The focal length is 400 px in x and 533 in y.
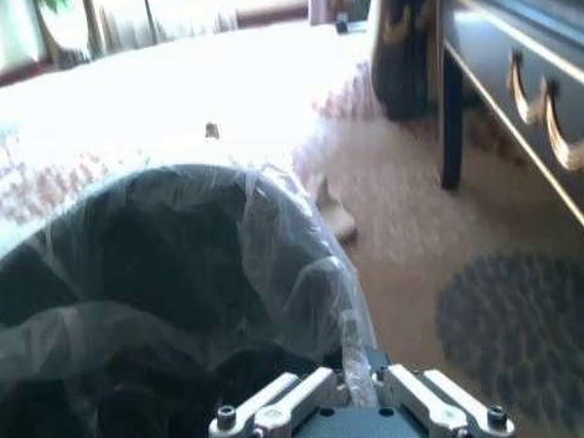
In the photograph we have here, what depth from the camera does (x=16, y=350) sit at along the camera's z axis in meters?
0.202

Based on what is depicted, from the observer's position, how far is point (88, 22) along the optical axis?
395.7 cm

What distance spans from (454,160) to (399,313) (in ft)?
1.418

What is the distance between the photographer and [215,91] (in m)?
2.273

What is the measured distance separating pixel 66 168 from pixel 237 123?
2.327ft

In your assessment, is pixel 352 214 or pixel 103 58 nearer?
pixel 352 214

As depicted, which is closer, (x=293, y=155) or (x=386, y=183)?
(x=386, y=183)

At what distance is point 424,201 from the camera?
106.6cm

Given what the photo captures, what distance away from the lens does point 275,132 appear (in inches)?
64.98

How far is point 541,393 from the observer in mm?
586

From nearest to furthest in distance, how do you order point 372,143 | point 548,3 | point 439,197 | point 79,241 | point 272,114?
point 79,241, point 548,3, point 439,197, point 372,143, point 272,114

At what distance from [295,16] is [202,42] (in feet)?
2.954

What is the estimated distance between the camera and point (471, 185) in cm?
108.0

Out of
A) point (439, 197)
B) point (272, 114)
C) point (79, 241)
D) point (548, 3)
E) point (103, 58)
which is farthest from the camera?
point (103, 58)

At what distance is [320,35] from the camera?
10.019ft

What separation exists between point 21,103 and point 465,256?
3.029 meters

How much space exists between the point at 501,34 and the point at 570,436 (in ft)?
1.445

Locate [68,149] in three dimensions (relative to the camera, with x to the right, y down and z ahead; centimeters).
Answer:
(-101.2, -23.7, 193.2)

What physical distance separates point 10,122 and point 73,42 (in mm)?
1230

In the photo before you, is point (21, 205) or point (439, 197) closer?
point (439, 197)

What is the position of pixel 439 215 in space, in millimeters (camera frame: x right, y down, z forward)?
(379, -7, 1004)

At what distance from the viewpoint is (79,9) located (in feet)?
11.518

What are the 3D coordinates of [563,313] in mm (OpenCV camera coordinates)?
(496, 129, 691)
